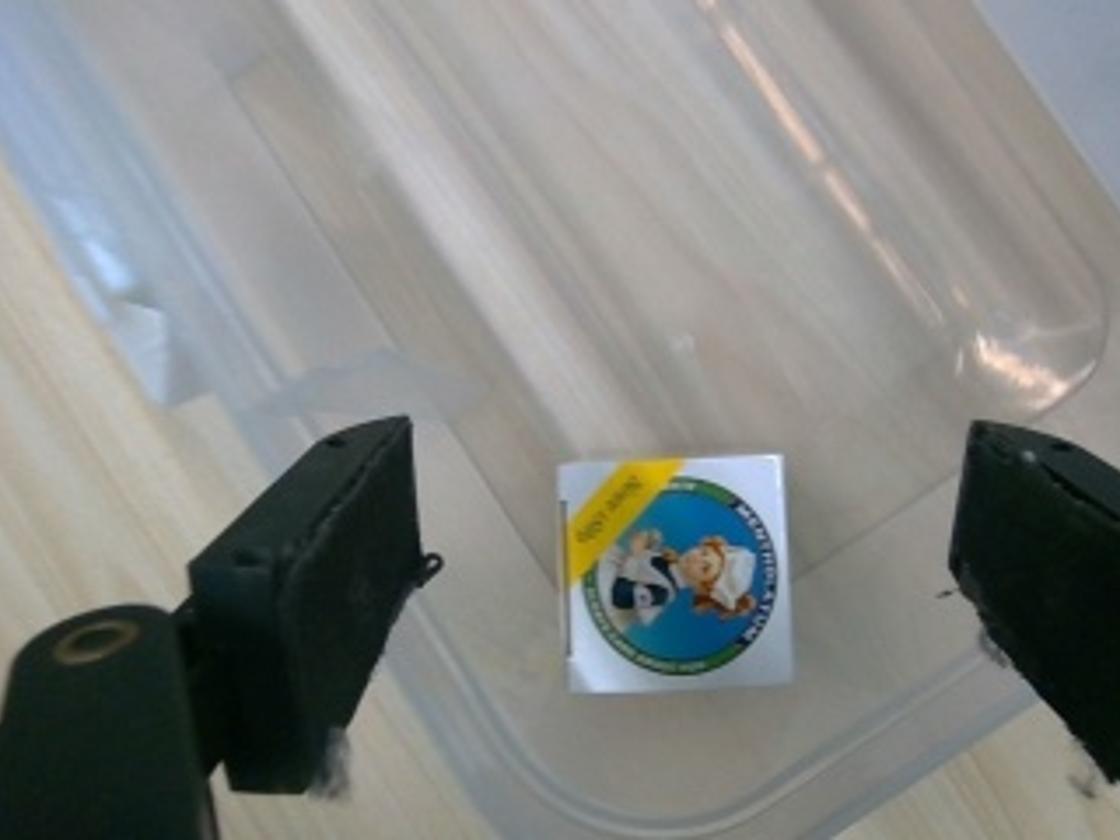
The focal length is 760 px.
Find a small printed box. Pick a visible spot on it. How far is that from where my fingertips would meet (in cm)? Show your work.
Where the fingertips would meet: pixel (678, 463), depth ~ 11.2 cm
Small printed box: pixel (673, 523), depth ~ 14.8 cm
Forward = object depth - fingertip depth = 14.8 - 11.2 = 3.6 cm
Right of the fingertips ~ 0.2 cm
Down from the fingertips ~ 1.4 cm
Total distance = sqrt(forward**2 + right**2 + down**2) = sqrt(3.6**2 + 0.2**2 + 1.4**2) = 3.9 cm
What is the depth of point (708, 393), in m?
0.22
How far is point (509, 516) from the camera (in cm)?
21.7
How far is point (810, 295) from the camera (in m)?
0.22
